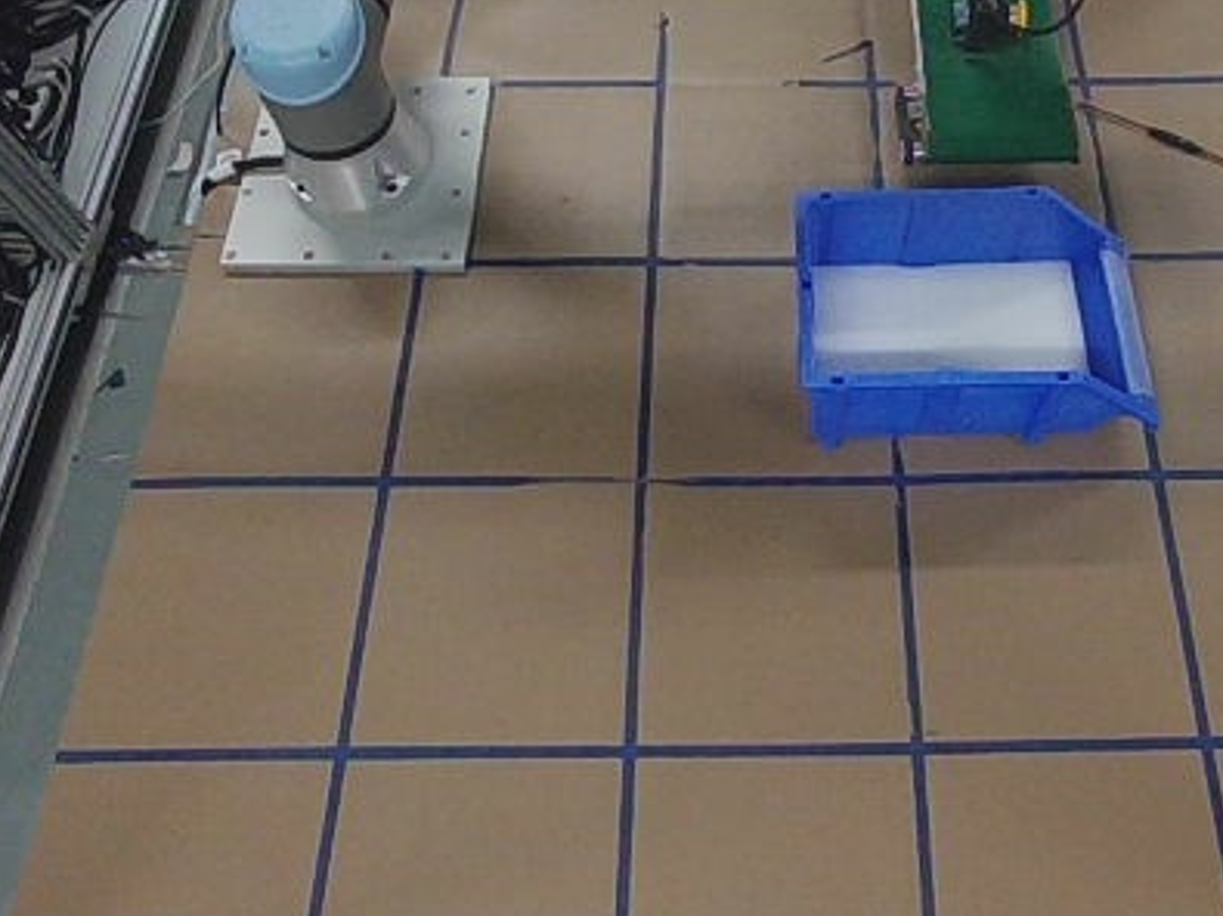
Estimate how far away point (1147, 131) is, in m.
1.26
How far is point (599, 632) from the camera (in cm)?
99.6
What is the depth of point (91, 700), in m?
0.97
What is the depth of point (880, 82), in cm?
129.8
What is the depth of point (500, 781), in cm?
93.4
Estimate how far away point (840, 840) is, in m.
0.91
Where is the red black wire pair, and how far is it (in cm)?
(1181, 146), 124.4 cm
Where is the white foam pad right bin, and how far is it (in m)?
(871, 317), 1.114 m
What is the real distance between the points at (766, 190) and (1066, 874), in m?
0.70
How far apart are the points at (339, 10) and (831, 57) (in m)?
0.54
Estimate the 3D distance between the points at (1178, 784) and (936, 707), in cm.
20.1
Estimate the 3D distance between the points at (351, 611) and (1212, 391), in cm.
82.3
